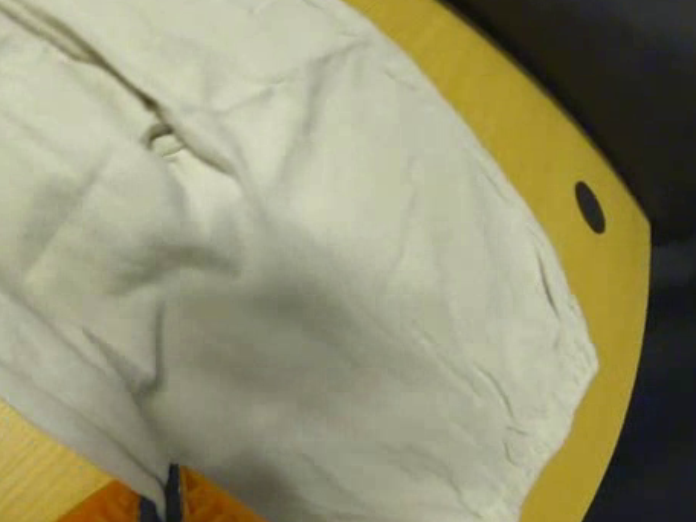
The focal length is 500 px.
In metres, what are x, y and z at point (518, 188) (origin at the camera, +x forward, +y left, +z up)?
(0.362, -0.137, 0.061)

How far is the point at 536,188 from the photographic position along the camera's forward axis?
0.377 m

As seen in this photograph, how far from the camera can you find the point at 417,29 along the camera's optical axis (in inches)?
14.98

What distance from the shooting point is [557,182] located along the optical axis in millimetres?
402

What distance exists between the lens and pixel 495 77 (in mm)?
415

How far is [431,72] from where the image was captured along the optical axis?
362mm

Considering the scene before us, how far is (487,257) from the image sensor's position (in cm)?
31.1

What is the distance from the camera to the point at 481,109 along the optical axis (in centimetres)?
37.7

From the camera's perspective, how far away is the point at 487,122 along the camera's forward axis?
37.3cm

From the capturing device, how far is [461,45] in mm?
409
